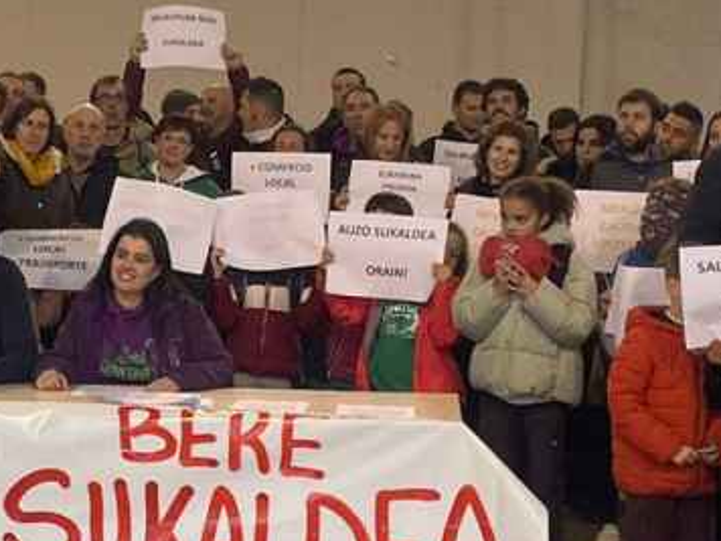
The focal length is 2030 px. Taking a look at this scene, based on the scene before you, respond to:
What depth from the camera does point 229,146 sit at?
11163 mm

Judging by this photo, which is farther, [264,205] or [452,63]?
[452,63]

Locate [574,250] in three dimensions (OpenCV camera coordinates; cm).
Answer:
(90, -8, 878)

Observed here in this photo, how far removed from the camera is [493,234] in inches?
363

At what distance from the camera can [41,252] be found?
937 cm

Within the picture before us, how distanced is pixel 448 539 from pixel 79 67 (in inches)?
410

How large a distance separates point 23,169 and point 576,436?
304cm

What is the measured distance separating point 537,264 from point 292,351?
4.52 ft

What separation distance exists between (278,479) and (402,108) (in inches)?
161

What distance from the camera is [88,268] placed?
30.7 ft

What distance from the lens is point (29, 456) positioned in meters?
6.77

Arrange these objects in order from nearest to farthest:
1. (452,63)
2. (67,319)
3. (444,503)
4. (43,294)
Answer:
(444,503), (67,319), (43,294), (452,63)

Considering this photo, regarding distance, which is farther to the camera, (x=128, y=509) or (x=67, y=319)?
(x=67, y=319)

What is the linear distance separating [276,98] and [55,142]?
55.4 inches

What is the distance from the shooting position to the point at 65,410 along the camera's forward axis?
6.85m

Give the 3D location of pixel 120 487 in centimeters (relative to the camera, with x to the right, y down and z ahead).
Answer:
(-80, 72, 674)

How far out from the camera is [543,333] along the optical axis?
334 inches

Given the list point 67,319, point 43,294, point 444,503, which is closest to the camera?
point 444,503

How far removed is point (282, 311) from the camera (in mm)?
9154

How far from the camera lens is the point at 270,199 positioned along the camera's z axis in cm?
914

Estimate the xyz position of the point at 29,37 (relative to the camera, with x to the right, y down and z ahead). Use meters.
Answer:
(-2.69, -1.90, 16.43)

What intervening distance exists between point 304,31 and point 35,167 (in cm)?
687
